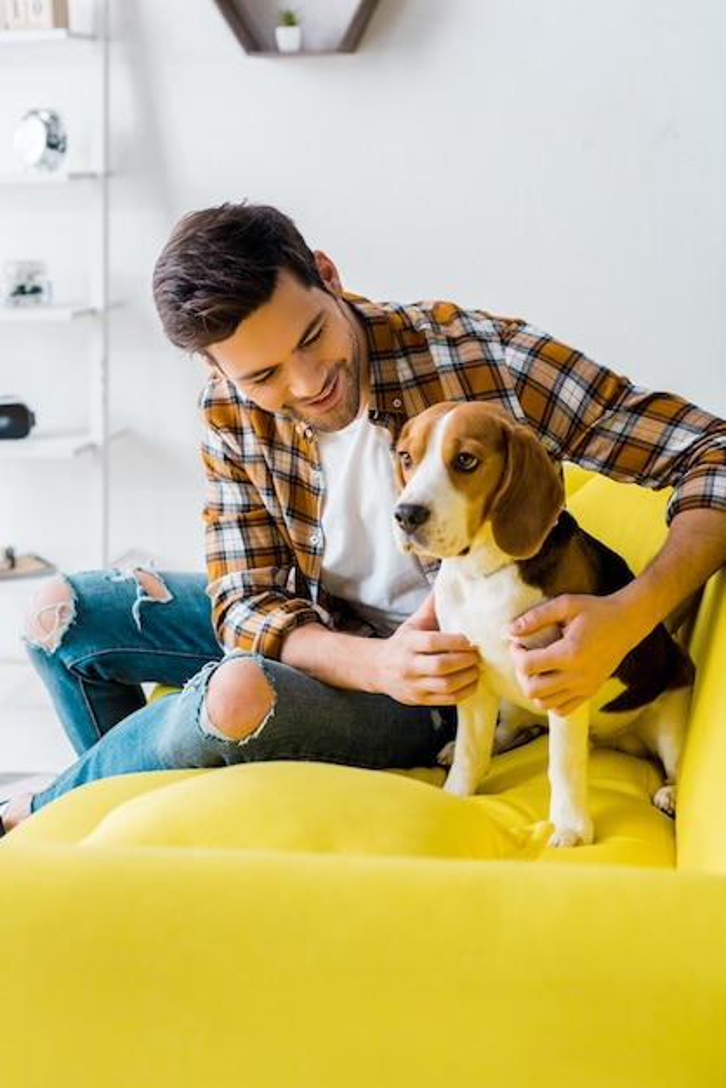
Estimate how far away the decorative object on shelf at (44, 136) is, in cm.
316.0
